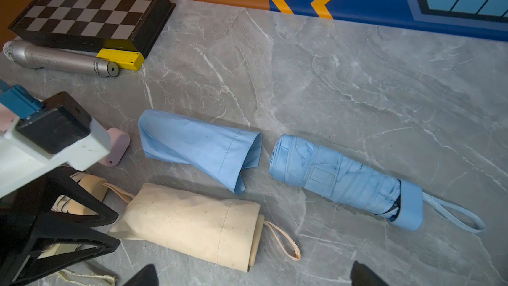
> Let me know the depth of the bare blue umbrella.
a) 23.0 cm b) 13.5 cm
a
> how long the cream sleeve at <189, 222> in real life
a) 29.6 cm b) 16.3 cm
b
> What depth would a depth sensor at the camera report for the empty blue sleeve at <197, 148>?
a) 26.2 cm b) 16.6 cm
a
